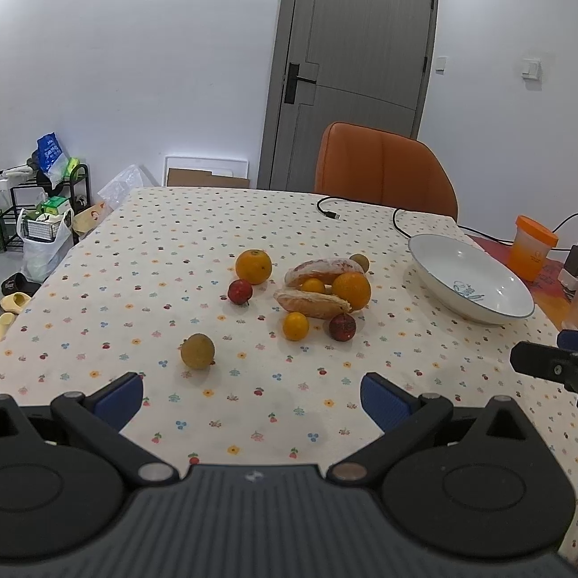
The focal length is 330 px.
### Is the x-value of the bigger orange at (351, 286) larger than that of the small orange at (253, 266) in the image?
yes

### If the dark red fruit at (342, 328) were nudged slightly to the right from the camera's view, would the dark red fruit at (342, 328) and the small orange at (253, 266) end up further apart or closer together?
further apart

